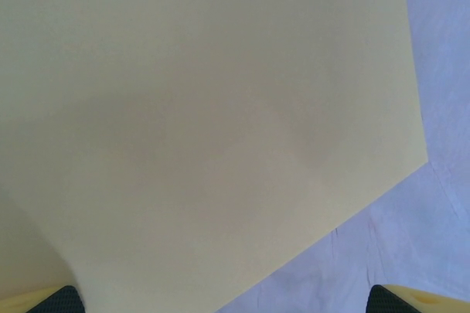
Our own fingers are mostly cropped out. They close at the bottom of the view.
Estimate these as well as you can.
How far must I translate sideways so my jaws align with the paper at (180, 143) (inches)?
Estimate: 0.5 in left.

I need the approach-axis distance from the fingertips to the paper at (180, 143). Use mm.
Still 22 mm.

